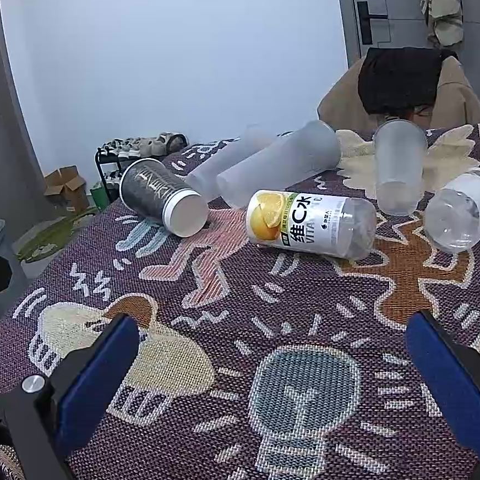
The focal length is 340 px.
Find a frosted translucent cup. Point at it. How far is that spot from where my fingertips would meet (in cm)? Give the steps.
Where the fingertips would meet: at (273, 309), depth ≈ 12.9 cm
Frosted translucent cup: at (309, 150), depth ≈ 50.6 cm
Forward = object depth − fingertip depth = 50.6 − 12.9 = 37.7 cm
Right of the fingertips ≈ 5.7 cm
Down from the fingertips ≈ -13.6 cm
Straight-line distance = √(forward² + right² + down²) = √(37.7² + 5.7² + (-13.6)²) = 40.5 cm
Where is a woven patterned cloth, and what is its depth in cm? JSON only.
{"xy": [272, 416], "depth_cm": 20.6}
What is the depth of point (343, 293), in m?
0.303
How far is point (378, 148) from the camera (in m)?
0.467
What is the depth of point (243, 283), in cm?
33.6
